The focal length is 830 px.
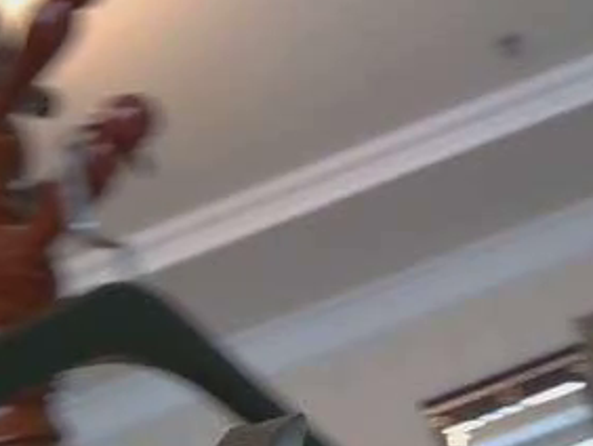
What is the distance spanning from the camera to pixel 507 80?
9.354 feet

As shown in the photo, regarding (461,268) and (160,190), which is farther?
(461,268)

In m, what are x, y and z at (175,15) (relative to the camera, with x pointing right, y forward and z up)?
(-0.297, 2.194, 0.524)

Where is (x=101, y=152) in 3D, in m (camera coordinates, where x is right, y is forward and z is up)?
(-0.096, 0.441, 0.035)

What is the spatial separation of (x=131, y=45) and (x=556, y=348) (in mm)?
2261

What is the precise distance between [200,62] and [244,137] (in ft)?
1.448

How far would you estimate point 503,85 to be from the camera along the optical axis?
2.871 m

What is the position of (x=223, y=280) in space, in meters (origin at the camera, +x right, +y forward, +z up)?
(-0.278, 3.413, -0.233)

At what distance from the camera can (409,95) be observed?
278.2 cm

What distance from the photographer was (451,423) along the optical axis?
3.522 m

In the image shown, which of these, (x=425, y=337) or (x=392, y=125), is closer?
(x=392, y=125)

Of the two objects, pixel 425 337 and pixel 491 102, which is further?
pixel 425 337

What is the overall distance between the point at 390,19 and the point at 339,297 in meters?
1.774

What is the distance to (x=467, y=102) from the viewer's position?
2.915 m

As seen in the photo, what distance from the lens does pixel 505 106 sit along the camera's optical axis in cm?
292.6

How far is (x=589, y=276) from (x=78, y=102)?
2.328 meters

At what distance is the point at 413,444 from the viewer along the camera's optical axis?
3598 millimetres

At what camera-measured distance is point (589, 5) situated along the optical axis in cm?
257.5

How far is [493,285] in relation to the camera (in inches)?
147.23

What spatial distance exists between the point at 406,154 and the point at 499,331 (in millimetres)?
1112

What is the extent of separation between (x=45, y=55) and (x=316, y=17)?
1.897m
